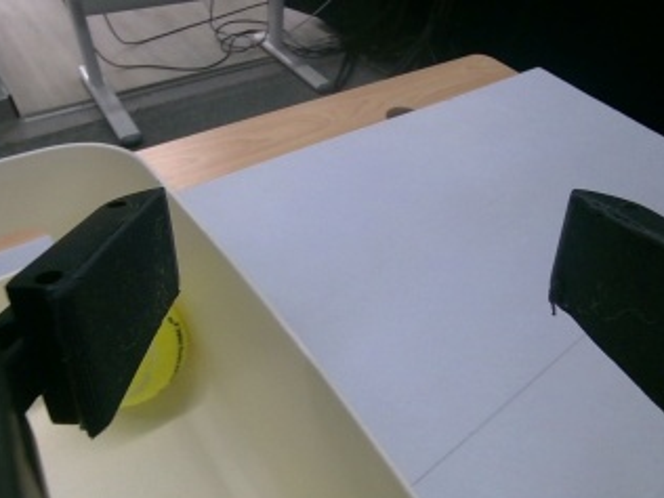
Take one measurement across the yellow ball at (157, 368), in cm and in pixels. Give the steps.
True size ≈ 5.2 cm
Edge pixels: (139, 404), (182, 322)
Apparent size = √((182 − 139)² + (404 − 322)²) = 93 px
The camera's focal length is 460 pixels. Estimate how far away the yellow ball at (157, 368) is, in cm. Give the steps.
Depth = focal length × true size ÷ apparent size = 460 × 5.2 ÷ 93 = 25.7 cm
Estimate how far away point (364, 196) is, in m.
0.422
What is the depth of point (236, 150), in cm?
48.7
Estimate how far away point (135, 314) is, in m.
0.081
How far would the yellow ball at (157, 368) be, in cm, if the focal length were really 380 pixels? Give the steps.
Depth = focal length × true size ÷ apparent size = 380 × 5.2 ÷ 93 = 21.2 cm
